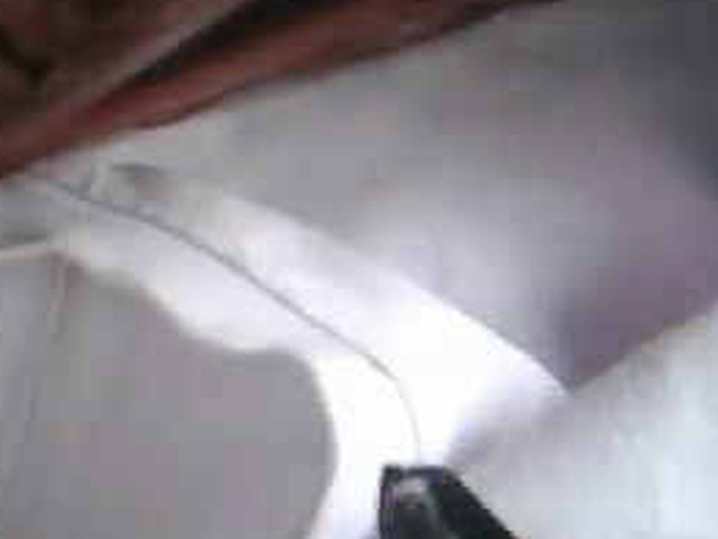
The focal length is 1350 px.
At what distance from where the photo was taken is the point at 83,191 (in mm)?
162

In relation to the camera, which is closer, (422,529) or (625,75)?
(422,529)

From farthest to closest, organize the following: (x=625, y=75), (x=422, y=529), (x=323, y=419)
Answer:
(x=625, y=75), (x=323, y=419), (x=422, y=529)

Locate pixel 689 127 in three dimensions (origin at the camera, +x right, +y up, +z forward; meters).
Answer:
(0.049, 0.022, 0.214)

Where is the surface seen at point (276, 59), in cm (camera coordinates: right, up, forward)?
(-0.9, 2.3, 14.7)

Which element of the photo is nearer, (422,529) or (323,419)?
(422,529)

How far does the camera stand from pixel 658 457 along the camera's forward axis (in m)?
0.142

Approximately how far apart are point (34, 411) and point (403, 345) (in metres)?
0.046

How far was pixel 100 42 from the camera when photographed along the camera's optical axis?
0.314ft

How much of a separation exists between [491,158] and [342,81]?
2.5cm

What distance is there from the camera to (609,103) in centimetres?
20.9

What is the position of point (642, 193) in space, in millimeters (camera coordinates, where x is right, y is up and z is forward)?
(41, 11, 208)

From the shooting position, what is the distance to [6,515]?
16.1 cm

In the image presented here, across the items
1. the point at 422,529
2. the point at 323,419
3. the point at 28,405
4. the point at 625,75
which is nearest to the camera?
the point at 422,529

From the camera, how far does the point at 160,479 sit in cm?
15.3

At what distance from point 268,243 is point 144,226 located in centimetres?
1.6

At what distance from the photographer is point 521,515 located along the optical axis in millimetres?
138

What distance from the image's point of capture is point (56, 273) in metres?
0.167

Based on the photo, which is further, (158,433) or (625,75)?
(625,75)

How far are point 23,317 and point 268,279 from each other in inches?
1.31

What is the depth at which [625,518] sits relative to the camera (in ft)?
0.457

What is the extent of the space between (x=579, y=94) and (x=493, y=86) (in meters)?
0.014
